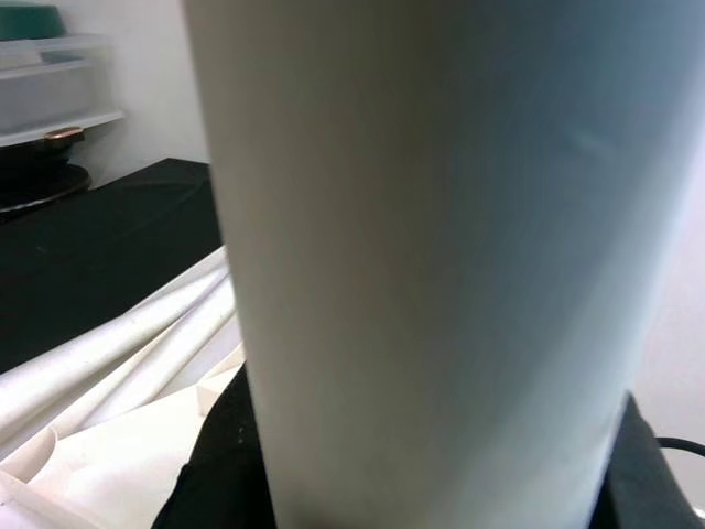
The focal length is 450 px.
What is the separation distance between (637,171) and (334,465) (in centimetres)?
5.2

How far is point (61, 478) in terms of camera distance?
0.307m

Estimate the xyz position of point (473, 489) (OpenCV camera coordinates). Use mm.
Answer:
(15, 30, 60)

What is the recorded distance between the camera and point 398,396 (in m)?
0.055

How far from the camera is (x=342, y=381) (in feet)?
0.184

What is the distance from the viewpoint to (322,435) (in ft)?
0.197

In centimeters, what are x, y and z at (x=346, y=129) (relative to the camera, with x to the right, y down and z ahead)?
(-0.1, -1.4, 4.6)

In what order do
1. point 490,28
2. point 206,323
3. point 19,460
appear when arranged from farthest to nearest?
point 206,323, point 19,460, point 490,28

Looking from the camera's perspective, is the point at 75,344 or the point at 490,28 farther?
the point at 75,344

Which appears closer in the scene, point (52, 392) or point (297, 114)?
point (297, 114)

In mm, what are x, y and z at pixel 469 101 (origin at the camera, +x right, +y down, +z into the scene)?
(11, -16, 43)

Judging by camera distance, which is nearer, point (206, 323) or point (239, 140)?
point (239, 140)

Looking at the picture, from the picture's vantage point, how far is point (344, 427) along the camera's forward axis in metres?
0.058

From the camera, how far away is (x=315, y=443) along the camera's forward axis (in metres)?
0.061

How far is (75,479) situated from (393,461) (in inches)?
13.43

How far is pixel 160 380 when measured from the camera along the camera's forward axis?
1.232ft

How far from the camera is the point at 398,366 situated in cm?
5.4

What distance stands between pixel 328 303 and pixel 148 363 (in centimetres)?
38.3

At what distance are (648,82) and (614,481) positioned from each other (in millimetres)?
53

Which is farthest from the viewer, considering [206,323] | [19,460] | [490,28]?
[206,323]

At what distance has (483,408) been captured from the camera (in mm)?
55

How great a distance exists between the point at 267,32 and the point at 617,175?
0.040 metres
